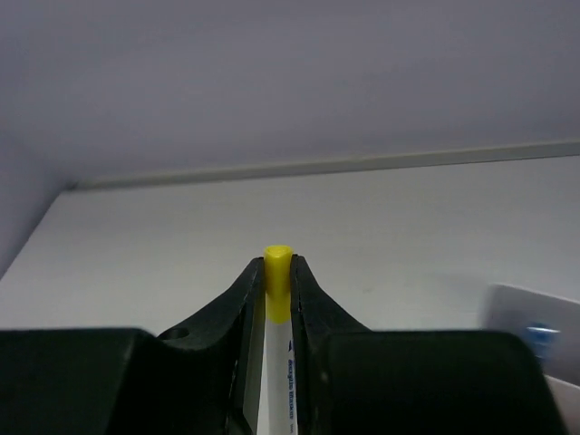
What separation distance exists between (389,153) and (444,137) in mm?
79

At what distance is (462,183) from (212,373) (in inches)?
18.61

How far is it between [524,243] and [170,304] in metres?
0.44

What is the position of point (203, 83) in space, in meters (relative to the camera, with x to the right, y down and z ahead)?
(-0.131, -0.202, 0.530)

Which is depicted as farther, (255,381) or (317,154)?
(317,154)

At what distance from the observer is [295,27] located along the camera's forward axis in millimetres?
429

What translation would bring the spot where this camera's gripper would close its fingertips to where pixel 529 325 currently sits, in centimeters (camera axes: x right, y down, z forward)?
(17.4, 5.6, 10.2)

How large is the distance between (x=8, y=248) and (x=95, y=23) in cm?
43.6

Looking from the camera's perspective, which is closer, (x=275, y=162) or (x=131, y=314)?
(x=131, y=314)

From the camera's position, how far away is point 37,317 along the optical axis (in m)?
0.54

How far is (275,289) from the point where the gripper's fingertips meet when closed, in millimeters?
10

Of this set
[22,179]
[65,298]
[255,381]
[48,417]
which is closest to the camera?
[48,417]

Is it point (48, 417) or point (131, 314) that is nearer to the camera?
point (48, 417)

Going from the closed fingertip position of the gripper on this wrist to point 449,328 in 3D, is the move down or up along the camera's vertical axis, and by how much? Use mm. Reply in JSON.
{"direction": "down", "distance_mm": 91}

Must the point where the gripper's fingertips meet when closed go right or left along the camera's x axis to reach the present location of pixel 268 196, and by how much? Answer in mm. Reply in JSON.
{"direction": "left", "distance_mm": 30}

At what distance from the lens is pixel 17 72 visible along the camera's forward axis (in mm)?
594

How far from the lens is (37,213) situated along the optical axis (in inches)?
27.25

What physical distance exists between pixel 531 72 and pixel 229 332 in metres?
0.48

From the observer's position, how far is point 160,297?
1.620 feet

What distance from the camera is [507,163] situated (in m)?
0.46

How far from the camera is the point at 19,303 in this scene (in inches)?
22.54

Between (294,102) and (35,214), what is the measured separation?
55.4 centimetres

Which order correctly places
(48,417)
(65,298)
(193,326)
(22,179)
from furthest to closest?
(22,179)
(65,298)
(193,326)
(48,417)

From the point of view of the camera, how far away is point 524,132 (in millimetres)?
471

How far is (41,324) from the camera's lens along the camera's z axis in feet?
1.74

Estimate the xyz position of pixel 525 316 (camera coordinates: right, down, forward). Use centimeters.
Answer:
(16.6, 6.9, 25.2)

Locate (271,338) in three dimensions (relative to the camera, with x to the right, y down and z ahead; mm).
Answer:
(-9, 51, 155)
